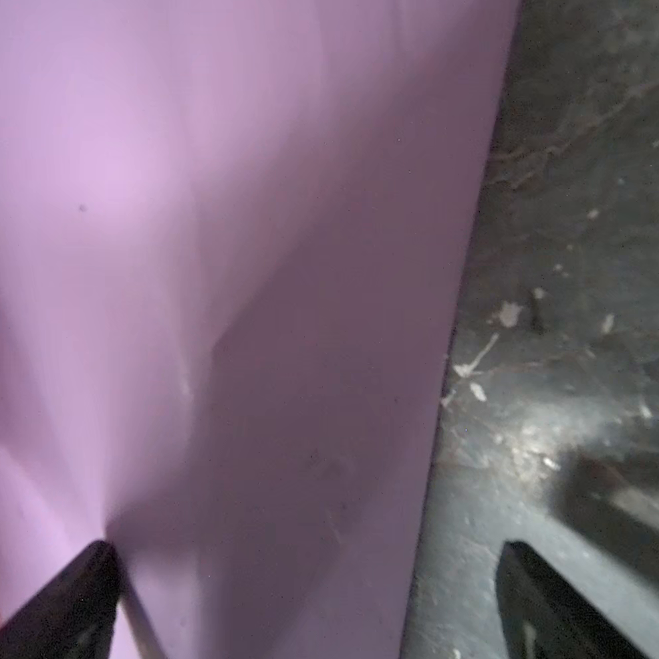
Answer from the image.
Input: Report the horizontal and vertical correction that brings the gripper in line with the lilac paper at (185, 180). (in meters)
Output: left: 0.016 m, up: 0.075 m
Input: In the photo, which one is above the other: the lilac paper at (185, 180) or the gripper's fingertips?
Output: the lilac paper at (185, 180)
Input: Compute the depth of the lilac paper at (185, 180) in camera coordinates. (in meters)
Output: roughly 0.059 m
